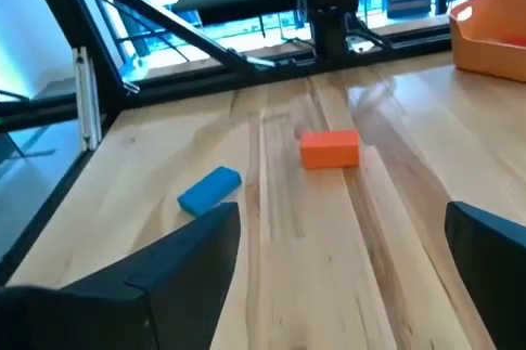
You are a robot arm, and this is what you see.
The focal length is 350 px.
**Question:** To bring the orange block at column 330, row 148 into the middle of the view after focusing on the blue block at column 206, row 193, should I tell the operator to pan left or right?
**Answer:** right

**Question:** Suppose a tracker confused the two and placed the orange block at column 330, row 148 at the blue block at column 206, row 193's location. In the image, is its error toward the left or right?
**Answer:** left

